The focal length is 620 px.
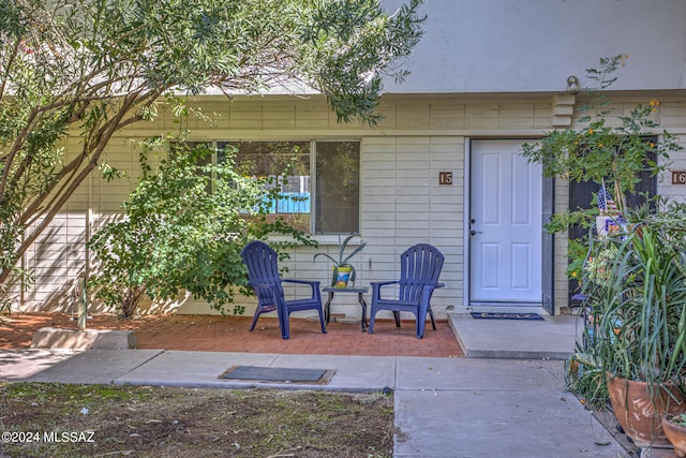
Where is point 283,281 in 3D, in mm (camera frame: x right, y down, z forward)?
(-702, 620, 7266)

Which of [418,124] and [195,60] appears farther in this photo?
[418,124]

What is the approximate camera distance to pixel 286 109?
8.05 meters

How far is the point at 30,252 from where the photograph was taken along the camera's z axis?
829 centimetres

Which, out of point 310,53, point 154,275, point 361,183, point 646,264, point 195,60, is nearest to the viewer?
point 646,264

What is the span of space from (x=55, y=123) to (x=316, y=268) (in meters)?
3.57

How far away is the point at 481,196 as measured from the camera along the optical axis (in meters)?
7.94

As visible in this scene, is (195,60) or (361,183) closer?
(195,60)

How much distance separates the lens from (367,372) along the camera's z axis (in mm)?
5148

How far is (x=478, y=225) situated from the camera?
7.96 metres

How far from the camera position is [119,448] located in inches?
140

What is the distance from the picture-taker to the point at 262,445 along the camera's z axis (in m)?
3.62

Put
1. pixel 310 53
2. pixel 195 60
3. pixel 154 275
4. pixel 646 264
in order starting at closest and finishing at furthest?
pixel 646 264, pixel 195 60, pixel 310 53, pixel 154 275

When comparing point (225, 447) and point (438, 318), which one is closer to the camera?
point (225, 447)

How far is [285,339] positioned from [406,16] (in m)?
3.53

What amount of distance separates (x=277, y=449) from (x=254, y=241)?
3.80 metres

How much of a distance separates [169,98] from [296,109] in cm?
212

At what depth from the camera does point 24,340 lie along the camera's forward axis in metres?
6.50

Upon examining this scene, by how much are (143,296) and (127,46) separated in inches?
162

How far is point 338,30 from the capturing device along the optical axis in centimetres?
495

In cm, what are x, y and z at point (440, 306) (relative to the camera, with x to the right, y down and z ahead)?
(123, 98, 782)

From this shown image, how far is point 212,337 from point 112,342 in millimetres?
1136

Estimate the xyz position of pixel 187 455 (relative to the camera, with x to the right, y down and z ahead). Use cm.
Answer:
(-88, 128, 348)
